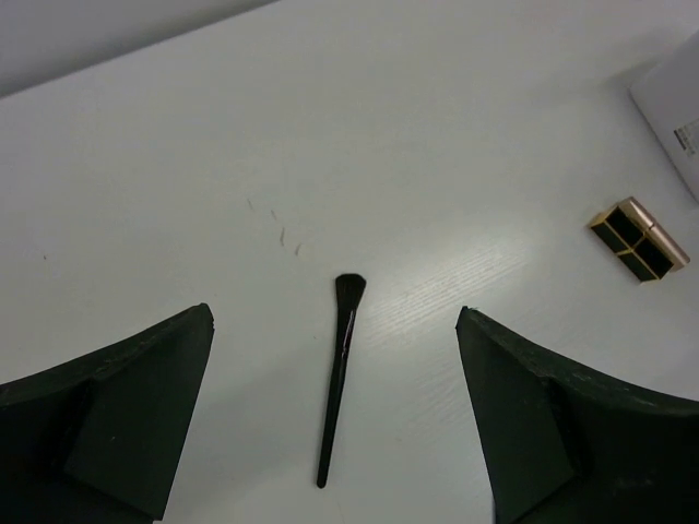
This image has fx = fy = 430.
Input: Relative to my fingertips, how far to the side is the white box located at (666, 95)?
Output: 30.9 cm to the right or so.
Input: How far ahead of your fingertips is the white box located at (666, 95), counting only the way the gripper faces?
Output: Around 30.0 cm forward.
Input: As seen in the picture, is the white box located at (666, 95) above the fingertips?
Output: Yes.
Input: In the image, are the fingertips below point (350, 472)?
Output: No.
